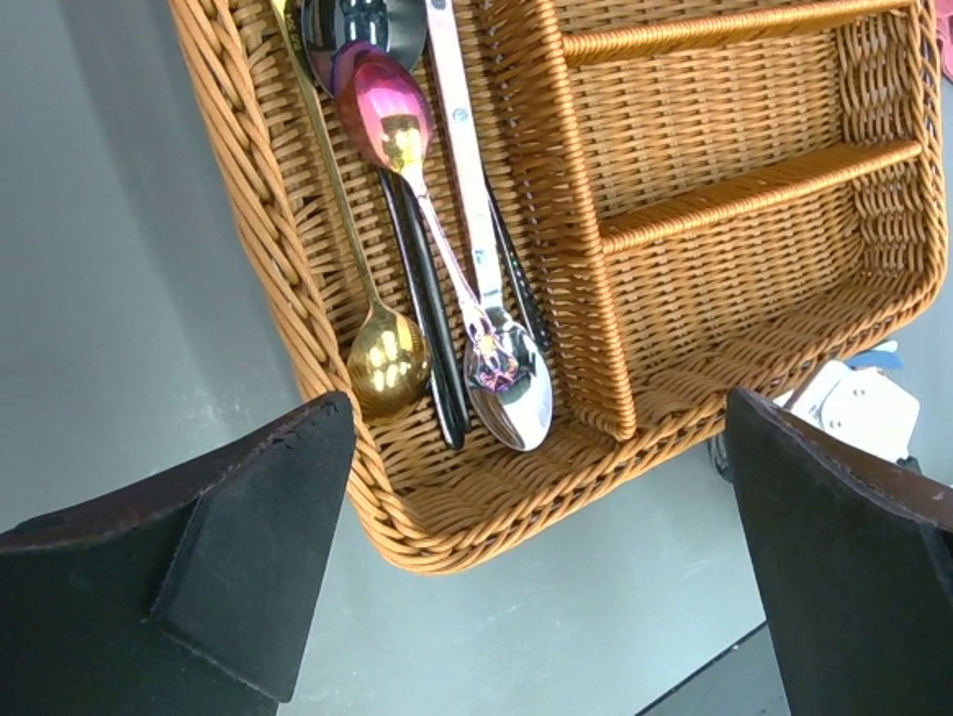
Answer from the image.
**When a scanner sweeps this picture from top to bottom, does it reach the black spoon at [369, 4] later than the silver spoon at [511, 397]?
A. yes
B. no**
B.

**With scissors working up from the picture's bottom, which of the iridescent pink spoon at [385, 110] or the gold spoon at [388, 359] do they reach first?
A. the iridescent pink spoon
B. the gold spoon**
B.

